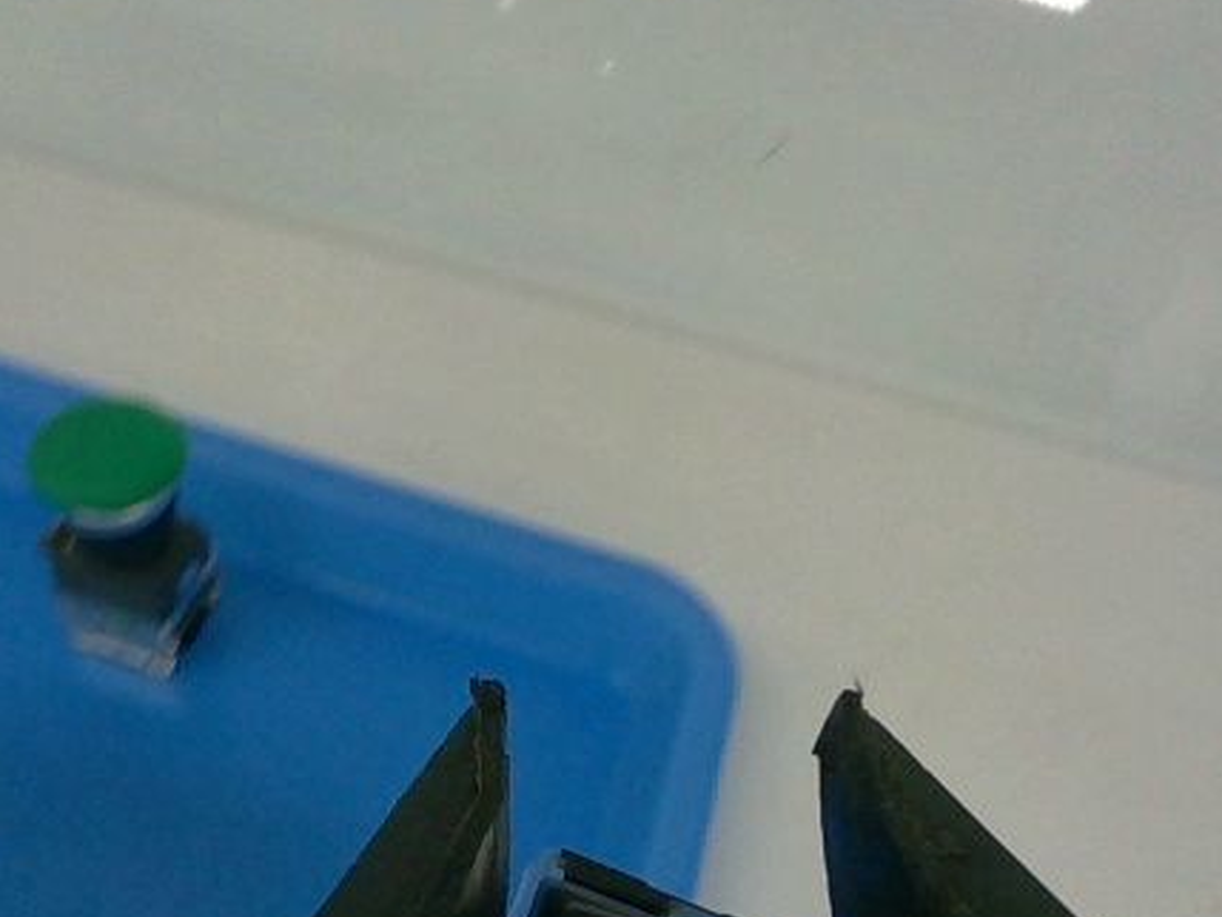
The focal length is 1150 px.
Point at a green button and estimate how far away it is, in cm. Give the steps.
Pixel: (103, 457)
Edges: (29, 454), (183, 454)
Apparent size = 183 - 29 = 154 px
Real size ~ 3.7 cm
Depth = focal length * real size / apparent size = 1150 * 3.7 / 154 = 27.6 cm
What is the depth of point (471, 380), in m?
0.439
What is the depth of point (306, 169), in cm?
49.3
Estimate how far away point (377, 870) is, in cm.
7.7
